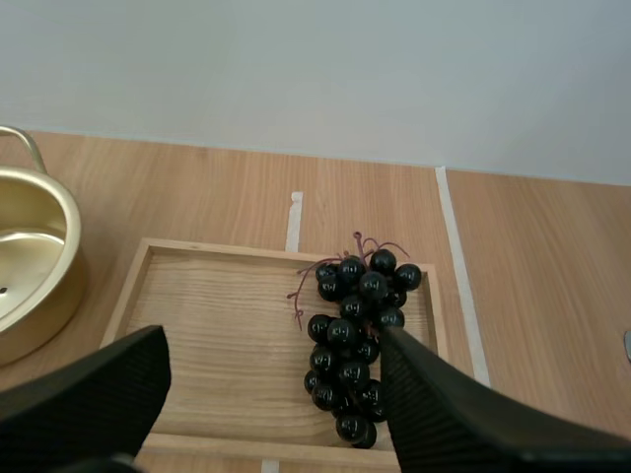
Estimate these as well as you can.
Question: Tell me the distance from the camera to the surface at (433, 284). Measure in m.
Answer: 0.329 m.

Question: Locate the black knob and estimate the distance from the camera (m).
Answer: Not visible.

Question: Give me the range from the camera to the surface at (541, 303). Measure in m.
Answer: 0.353 m.

